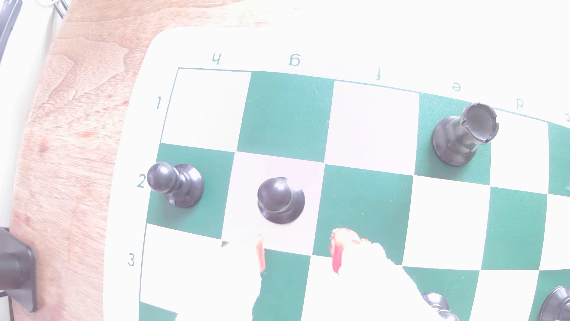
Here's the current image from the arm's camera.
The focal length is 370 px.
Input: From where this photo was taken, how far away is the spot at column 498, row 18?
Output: 15.6 centimeters.
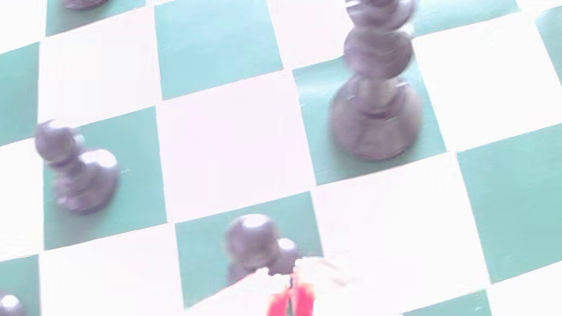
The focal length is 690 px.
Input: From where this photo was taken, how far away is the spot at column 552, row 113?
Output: 17.8 centimeters.
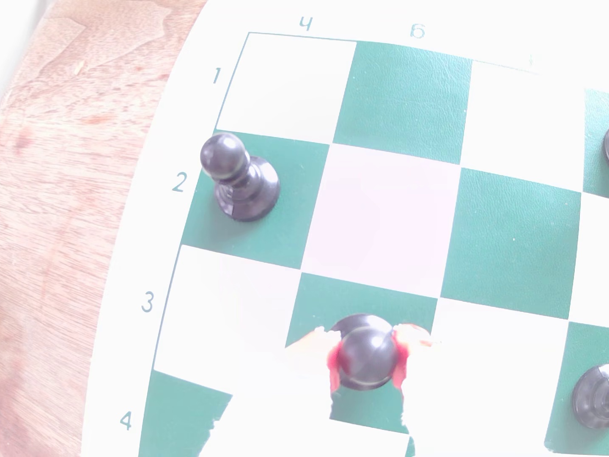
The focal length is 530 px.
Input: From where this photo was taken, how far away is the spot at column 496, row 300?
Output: 12.9 centimeters.
